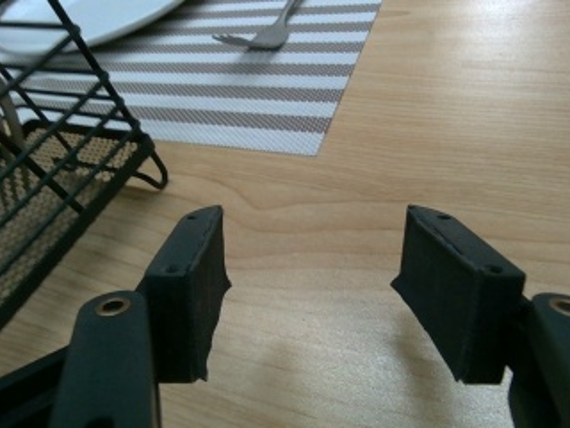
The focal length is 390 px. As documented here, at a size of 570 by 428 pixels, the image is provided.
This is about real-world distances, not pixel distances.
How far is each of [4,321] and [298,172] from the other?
120 millimetres

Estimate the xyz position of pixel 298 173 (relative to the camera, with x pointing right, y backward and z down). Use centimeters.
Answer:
(0.6, -17.2, -1.8)

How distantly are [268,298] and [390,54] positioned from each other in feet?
0.499

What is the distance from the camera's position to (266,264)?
147mm

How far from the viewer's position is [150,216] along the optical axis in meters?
0.174

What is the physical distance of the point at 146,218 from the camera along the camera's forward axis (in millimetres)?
174

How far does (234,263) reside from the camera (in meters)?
0.151

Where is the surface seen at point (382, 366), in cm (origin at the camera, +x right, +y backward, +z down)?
(2.9, -11.7, 4.6)

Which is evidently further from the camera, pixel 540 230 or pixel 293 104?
pixel 293 104

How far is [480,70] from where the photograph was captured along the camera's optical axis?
189 mm

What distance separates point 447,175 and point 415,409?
8.8 centimetres

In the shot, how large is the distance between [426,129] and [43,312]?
0.179 m

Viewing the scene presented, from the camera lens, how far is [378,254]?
140 millimetres

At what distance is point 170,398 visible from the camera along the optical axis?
124 millimetres

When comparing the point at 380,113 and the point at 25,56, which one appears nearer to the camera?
the point at 380,113

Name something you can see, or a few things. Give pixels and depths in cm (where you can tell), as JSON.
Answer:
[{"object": "fork", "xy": [264, 36], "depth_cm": 25.0}, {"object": "white plate", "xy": [82, 18]}, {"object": "striped placemat", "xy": [198, 98], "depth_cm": 22.4}, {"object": "black wire basket", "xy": [11, 179]}]

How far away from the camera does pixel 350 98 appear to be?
0.195 meters

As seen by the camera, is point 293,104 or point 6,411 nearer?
point 6,411
